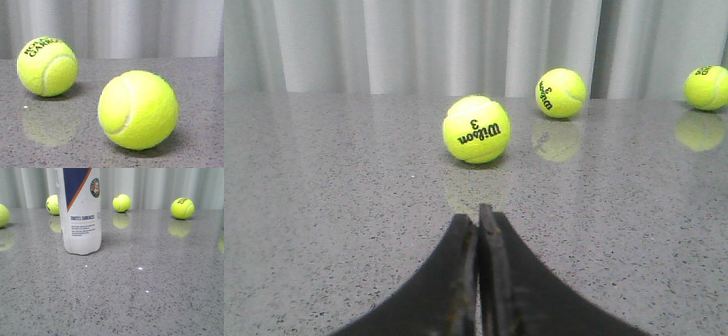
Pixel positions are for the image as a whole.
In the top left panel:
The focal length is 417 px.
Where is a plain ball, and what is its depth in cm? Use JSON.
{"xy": [138, 108], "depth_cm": 32.2}
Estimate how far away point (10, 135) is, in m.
0.386
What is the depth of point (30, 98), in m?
0.475
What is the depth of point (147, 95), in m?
0.325
